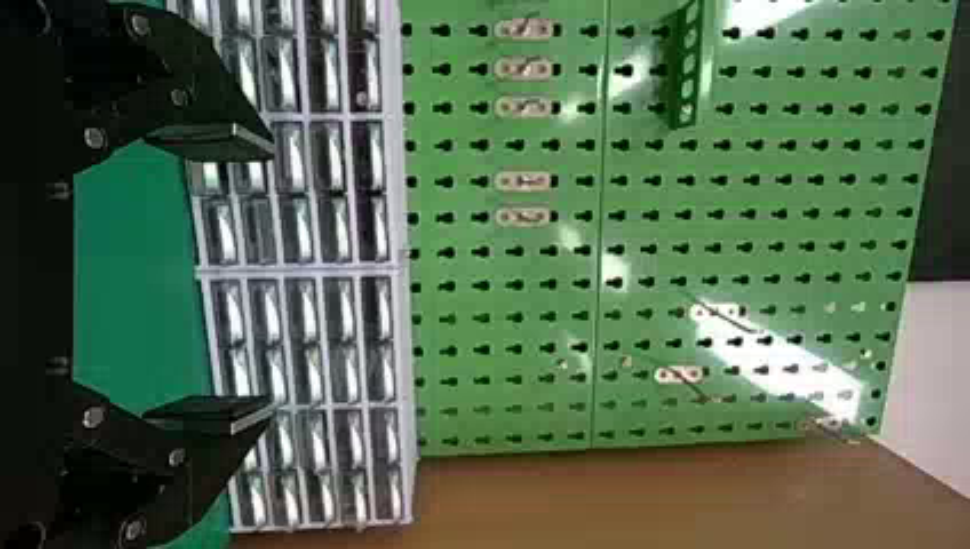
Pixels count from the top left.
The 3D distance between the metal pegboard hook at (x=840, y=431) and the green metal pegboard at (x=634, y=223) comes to 22.8 in.
